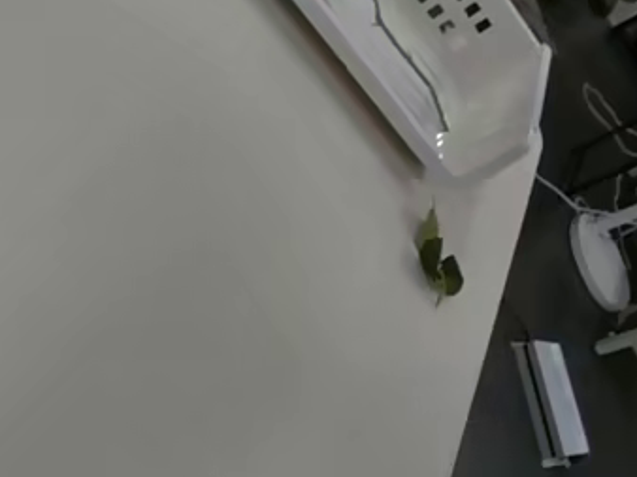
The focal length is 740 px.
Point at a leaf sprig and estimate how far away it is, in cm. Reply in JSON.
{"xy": [443, 274], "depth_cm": 75.3}
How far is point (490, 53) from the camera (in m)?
0.964
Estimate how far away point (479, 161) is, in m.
0.785
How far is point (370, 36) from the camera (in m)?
0.861
